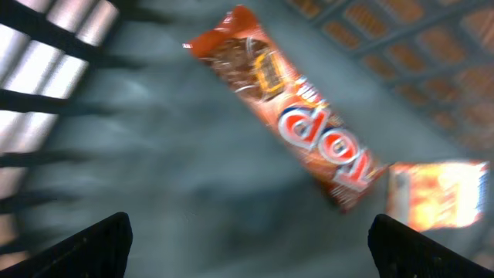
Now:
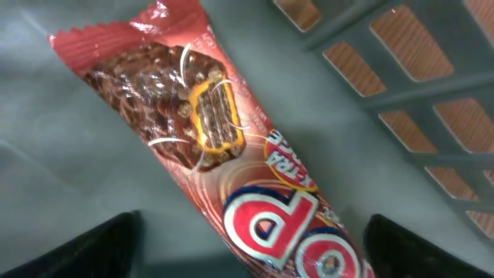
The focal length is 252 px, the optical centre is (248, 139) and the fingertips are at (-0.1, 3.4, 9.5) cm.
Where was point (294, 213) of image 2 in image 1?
[315, 120]
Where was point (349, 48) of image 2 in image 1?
[336, 23]
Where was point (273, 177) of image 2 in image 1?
[301, 101]
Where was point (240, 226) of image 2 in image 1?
[287, 129]
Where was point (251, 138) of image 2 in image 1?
[287, 82]
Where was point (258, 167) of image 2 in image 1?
[293, 97]
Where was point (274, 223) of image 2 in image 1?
[304, 126]
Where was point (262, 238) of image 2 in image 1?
[299, 135]
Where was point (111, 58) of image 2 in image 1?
[214, 50]
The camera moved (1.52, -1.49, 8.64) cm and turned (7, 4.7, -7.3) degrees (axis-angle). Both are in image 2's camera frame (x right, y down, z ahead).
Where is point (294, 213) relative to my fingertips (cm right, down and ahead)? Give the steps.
Match in image 1: (315, 120)
Lens distortion: small
With the camera's turn undone = (315, 120) rotated by (-7, -4.7, 7.3) degrees = (293, 158)
Parallax in y = 158 − 213 = -55 px
Pixels from centre = 158 − 139 = 19 px
Depth = (focal length × move down − pixels from centre × move ahead) / parallax = (252 × (-1.49) − 19 × 8.64) / (-55) = (-375.48 − 164.16) / (-55) = -539.64 / (-55) = 9.8 cm
Right of the camera = (x − centre x) × depth / focal length = (294 − 248) × 9.8 / 252 = 1.8 cm
Down from the camera = (y − centre y) × depth / focal length = (213 − 139) × 9.8 / 252 = 2.9 cm
From the fingertips = (right, down, depth) − fingertips = (1.8, 2.9, 9.8) − (-0.1, 3.4, 9.5) = (1.9, -0.5, 0.3) cm
Between the fingers? yes
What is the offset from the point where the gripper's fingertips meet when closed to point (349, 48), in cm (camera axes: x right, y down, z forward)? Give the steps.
Match in image 1: (336, 23)
Lens distortion: small
With the camera's turn undone = (336, 23) rotated by (-7, -4.7, 7.3) degrees = (321, 71)
Parallax in x = 321 − 349 = -28 px
Pixels from centre = 321 − 248 = 73 px
Depth = (focal length × move right − pixels from centre × move ahead) / parallax = (252 × 1.52 − 73 × 8.64) / (-28) = (383.04 − 630.72) / (-28) = -247.68 / (-28) = 8.8 cm
Right of the camera = (x − centre x) × depth / focal length = (349 − 248) × 8.8 / 252 = 3.5 cm
Down from the camera = (y − centre y) × depth / focal length = (48 − 139) × 8.8 / 252 = -3.2 cm
From the fingertips = (right, down, depth) − fingertips = (3.5, -3.2, 8.8) − (-0.1, 3.4, 9.5) = (3.6, -6.6, -0.7) cm
Between the fingers? no
